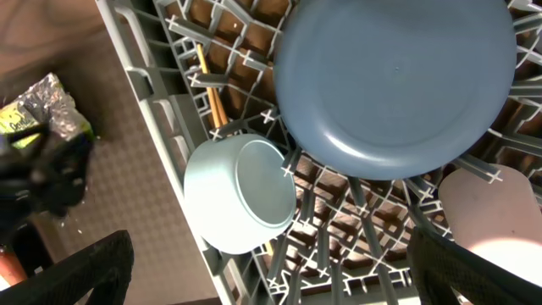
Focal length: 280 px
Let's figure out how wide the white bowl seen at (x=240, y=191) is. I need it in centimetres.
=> About 10.3 centimetres.
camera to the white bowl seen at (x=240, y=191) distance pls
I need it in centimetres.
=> About 22.2 centimetres.
